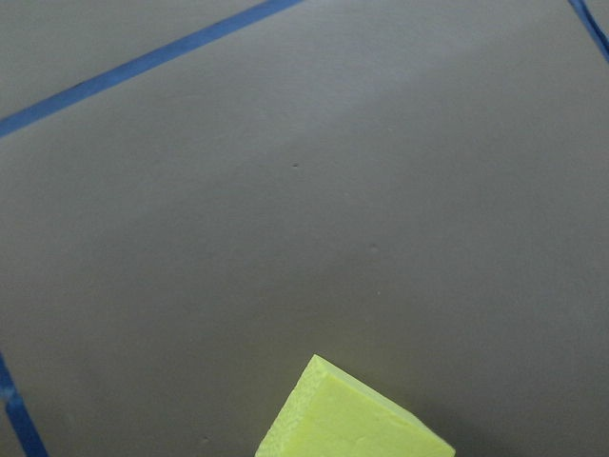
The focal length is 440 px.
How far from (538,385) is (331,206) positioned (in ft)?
0.499

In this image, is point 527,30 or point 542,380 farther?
point 527,30

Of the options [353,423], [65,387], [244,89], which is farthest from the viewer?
[244,89]

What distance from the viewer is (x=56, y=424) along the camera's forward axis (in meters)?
0.229

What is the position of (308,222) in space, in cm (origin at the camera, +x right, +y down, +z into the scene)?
(0.2, -0.5, 25.2)

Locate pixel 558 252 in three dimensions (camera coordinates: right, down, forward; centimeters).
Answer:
(14.7, 1.3, 25.8)

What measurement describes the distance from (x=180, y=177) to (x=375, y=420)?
163 mm

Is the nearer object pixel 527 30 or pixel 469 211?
pixel 469 211

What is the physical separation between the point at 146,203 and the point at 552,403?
0.827 feet

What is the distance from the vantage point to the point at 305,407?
18.2 centimetres

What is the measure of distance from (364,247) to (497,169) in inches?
3.65

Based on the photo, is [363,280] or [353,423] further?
[363,280]

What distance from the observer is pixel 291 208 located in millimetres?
253

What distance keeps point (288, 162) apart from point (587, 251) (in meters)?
0.182

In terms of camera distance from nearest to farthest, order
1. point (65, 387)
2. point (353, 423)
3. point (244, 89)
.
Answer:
1. point (353, 423)
2. point (65, 387)
3. point (244, 89)

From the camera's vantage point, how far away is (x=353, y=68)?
0.878 feet

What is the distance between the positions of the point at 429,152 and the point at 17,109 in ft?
0.786

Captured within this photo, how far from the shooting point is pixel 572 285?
0.255m

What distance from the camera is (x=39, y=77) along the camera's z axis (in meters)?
0.255

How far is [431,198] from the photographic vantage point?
258 mm

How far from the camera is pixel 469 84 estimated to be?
0.270 m

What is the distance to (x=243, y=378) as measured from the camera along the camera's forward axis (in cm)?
23.7

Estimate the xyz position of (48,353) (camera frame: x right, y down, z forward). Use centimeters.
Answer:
(-13.6, 6.5, 23.4)
